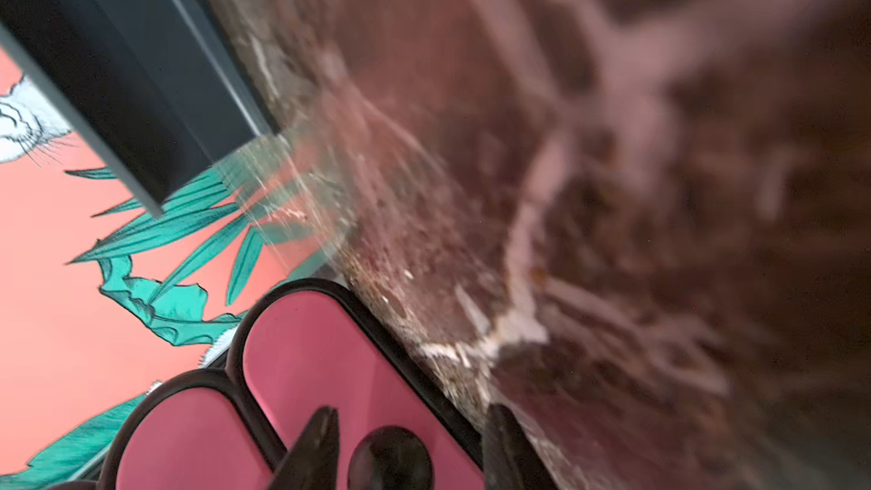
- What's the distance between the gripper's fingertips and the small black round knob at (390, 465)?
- I'd put it at 51 mm.
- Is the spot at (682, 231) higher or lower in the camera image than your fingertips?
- The spot at (682, 231) is higher in the camera image.
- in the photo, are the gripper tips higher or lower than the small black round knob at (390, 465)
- In the photo, the gripper tips appear higher than the small black round knob at (390, 465).
